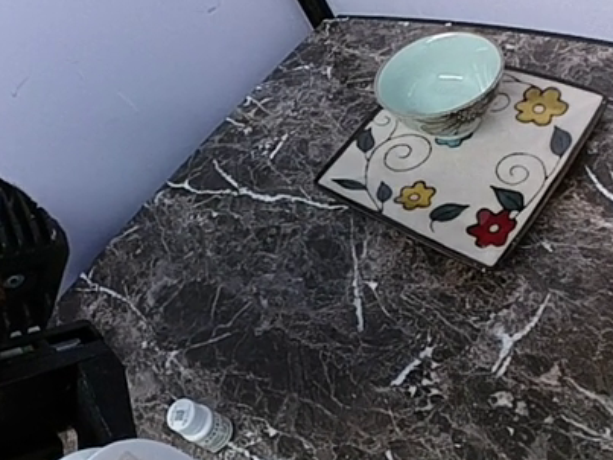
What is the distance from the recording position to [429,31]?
609 mm

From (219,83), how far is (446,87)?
0.367m

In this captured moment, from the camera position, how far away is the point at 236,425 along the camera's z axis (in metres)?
0.386

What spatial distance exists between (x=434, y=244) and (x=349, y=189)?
4.37 inches

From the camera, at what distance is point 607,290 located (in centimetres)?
32.4

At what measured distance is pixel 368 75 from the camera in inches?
23.79

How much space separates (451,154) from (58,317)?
476 mm

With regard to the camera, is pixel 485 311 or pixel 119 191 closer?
pixel 485 311

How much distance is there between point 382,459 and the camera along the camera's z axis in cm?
32.3

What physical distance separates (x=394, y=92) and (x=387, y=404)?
270 millimetres

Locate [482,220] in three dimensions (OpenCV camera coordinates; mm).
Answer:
(139, -8, 396)

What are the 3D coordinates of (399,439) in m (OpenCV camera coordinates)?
(0.065, 0.138, 0.327)

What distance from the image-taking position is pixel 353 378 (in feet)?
1.219

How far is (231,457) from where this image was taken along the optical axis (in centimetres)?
36.8

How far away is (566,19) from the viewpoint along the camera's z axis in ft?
1.668

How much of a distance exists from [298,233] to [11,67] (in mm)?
387

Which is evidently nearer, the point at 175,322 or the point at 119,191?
the point at 175,322

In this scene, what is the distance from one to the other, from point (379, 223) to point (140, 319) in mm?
258

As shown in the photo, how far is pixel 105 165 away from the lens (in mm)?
639

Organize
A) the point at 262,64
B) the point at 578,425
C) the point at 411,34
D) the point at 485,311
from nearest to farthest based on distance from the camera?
the point at 578,425 < the point at 485,311 < the point at 411,34 < the point at 262,64

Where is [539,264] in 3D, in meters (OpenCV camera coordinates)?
(0.173, 0.025, 0.362)

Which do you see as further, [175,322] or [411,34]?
[411,34]

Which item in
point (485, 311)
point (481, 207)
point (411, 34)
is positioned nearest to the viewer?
point (485, 311)
